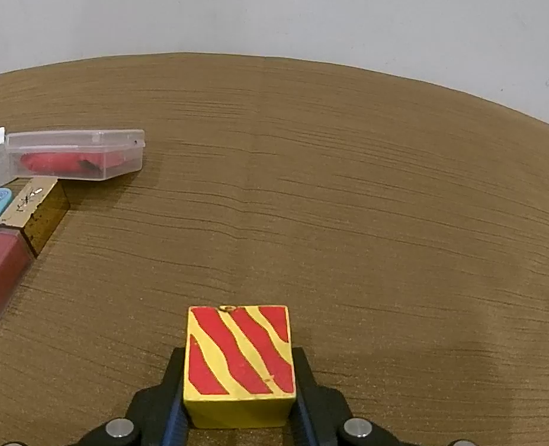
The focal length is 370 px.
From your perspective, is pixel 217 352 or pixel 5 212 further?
pixel 5 212

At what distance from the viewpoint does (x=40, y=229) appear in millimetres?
150

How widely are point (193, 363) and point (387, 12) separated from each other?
0.347 metres

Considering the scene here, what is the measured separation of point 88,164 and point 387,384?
0.545 ft

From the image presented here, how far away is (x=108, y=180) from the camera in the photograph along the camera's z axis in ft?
0.617

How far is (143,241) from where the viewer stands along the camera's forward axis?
0.158 meters

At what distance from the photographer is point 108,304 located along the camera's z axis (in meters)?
0.134

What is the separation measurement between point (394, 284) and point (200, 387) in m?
0.097

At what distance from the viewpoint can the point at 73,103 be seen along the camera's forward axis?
25.6 cm

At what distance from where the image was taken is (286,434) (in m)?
0.105

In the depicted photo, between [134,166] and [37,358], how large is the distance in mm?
109

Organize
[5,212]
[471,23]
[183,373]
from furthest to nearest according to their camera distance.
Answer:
[471,23] → [5,212] → [183,373]

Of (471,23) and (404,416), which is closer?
(404,416)

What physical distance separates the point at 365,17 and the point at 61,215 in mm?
313

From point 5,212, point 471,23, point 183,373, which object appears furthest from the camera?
point 471,23

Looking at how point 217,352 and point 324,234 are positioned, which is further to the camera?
point 324,234

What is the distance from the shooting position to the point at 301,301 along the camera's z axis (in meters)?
0.141

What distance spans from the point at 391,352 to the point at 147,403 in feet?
0.300

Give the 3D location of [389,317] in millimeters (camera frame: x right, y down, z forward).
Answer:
(47, 37, 139)

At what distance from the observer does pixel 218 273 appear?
0.148m

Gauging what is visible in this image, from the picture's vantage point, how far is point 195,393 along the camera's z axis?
0.086 meters

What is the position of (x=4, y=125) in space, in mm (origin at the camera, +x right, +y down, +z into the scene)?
(-233, -90, 245)

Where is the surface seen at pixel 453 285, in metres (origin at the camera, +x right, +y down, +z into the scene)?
(0.083, 0.027, 0.151)
